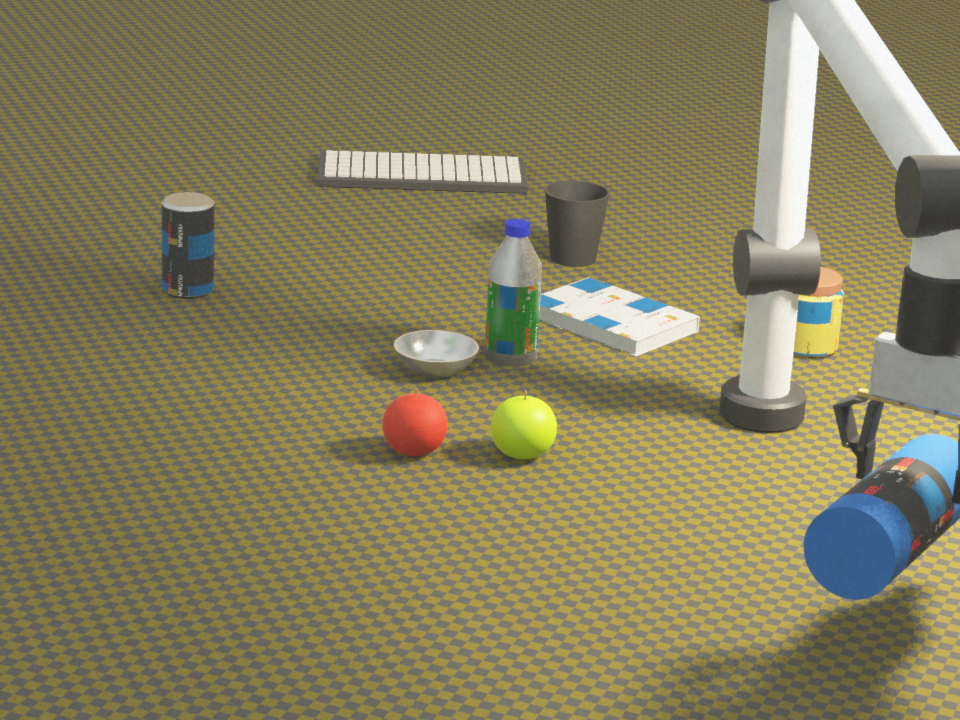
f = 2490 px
Is the can's width under 4 cm? Yes or no? no
check: width of the cup < 4 cm? Yes or no? no
The book or the bottle at <885, 520>: which one is farther away from the camera? The book lies farther out.
What's the biggest dimension of the can, in centimetres? It's 13 cm long.
